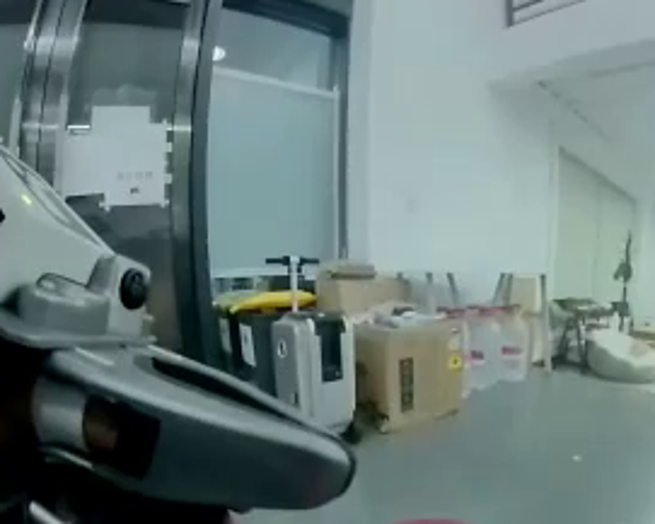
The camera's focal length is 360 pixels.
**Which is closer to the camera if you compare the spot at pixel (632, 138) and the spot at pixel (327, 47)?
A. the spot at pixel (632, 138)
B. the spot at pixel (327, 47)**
B

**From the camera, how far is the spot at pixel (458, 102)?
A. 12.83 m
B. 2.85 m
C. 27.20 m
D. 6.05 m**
B

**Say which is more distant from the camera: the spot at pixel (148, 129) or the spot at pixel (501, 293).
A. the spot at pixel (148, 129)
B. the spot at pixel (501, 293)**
B

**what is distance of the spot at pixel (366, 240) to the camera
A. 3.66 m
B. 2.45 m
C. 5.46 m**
B

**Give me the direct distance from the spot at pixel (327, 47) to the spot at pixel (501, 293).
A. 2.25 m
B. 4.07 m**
A

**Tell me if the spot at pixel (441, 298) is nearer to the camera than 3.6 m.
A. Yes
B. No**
A

